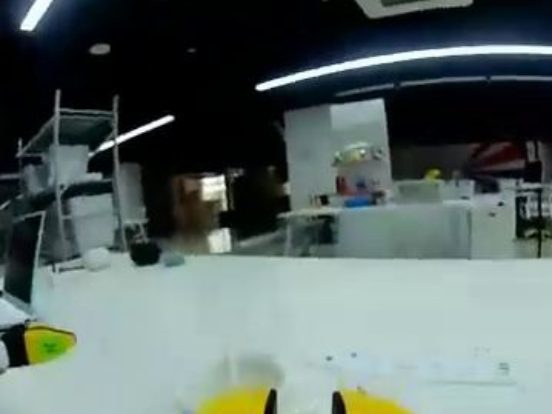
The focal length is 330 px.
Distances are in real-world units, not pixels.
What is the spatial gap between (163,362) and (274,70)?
12.822 ft

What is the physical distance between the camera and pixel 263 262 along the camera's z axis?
103.8cm

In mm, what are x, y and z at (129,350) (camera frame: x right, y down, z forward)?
(-241, 224, 451)

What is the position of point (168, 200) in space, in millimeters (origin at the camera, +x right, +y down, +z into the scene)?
(-1756, -123, 5113)

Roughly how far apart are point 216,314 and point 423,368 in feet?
1.32

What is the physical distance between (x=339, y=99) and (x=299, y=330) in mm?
5133

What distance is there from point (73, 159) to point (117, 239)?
2.714 ft

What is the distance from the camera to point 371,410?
84mm

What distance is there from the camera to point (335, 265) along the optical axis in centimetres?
90.3

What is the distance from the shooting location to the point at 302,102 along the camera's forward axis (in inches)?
208.93

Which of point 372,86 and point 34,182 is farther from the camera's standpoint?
point 372,86

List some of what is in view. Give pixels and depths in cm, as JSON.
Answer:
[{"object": "flat white strip", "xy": [418, 367], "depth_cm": 33.0}]

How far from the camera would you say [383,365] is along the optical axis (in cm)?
35.0

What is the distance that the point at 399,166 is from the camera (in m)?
5.00

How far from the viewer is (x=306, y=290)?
70.4 cm

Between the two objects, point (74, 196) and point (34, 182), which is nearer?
point (74, 196)

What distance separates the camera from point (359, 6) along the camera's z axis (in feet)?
7.89

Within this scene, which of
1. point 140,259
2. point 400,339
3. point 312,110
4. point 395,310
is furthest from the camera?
point 312,110
